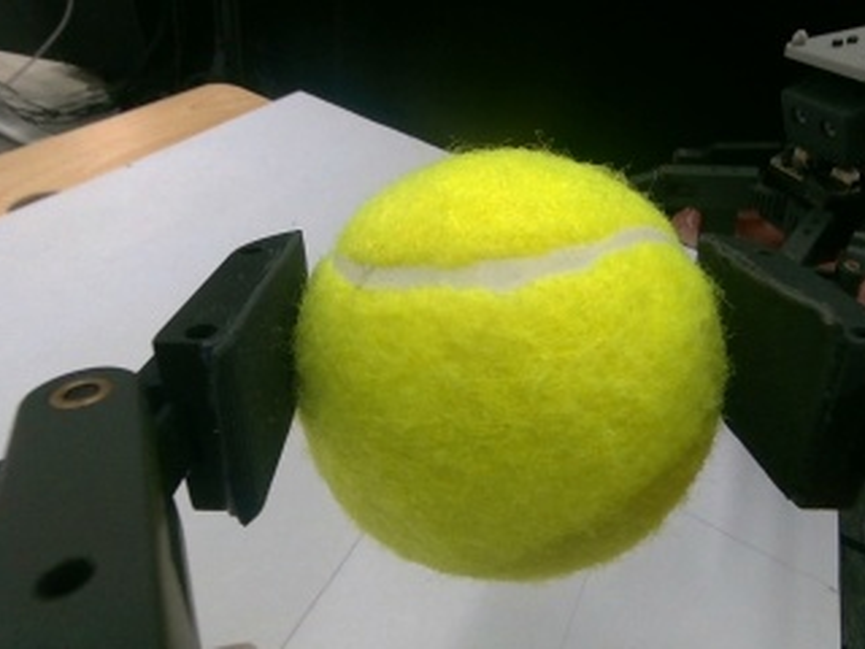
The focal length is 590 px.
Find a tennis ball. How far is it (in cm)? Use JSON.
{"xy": [512, 344], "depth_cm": 5.7}
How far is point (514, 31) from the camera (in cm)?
108.1
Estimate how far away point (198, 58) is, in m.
1.53
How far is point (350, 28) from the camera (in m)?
1.34
